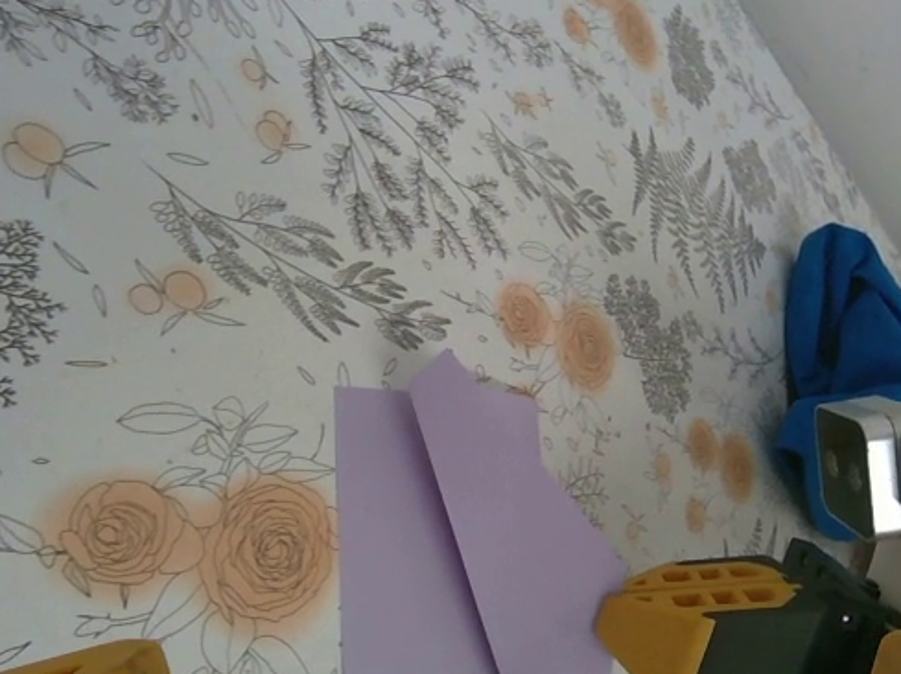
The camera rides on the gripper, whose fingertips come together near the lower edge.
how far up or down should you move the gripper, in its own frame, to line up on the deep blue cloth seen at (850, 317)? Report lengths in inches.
3.1 in down
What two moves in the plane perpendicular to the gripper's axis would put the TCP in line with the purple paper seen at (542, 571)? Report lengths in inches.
0.4 in right; 3.8 in down
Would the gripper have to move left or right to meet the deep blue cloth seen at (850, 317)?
right
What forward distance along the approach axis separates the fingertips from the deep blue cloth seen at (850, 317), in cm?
roughly 37.6 cm
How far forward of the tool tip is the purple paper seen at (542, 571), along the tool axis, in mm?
roughly 141 mm
